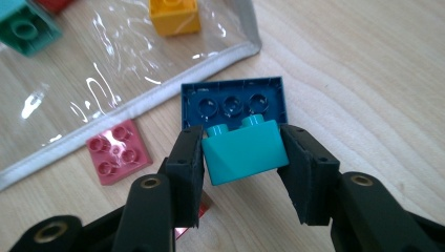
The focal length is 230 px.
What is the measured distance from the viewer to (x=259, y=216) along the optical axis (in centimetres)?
13.7

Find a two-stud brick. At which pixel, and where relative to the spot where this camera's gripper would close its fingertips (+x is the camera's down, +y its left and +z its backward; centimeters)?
[245,152], offset (0.4, 0.0, 2.3)

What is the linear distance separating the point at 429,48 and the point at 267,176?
144 millimetres

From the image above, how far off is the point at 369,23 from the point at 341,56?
35mm

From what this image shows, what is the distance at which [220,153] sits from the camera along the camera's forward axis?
3.52 inches

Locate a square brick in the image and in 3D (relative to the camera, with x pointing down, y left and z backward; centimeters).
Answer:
(173, 17), at (-7.0, 3.1, -14.7)

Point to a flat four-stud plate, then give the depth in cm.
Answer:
(116, 151), 14.1 cm

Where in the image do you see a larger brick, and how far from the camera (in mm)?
(234, 101), 145 mm

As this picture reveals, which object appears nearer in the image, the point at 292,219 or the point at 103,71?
the point at 292,219

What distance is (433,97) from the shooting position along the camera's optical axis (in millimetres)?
149

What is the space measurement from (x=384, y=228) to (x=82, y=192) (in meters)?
0.159

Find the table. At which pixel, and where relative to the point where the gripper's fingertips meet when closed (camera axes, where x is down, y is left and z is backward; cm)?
(367, 79), offset (-3.8, -9.0, -4.2)

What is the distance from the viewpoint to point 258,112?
0.457 ft

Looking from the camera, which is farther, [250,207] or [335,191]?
[250,207]

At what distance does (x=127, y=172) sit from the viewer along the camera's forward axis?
0.455 ft

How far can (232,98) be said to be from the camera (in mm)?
144

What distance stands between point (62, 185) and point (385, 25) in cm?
24.8

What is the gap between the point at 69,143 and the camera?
0.149m

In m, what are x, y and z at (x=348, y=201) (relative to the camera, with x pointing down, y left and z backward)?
(0.020, -0.034, -0.061)

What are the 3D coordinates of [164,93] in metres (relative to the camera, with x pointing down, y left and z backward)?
(-0.021, 0.039, -0.152)

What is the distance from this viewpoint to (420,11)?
0.539 ft

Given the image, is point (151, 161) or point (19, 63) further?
point (19, 63)
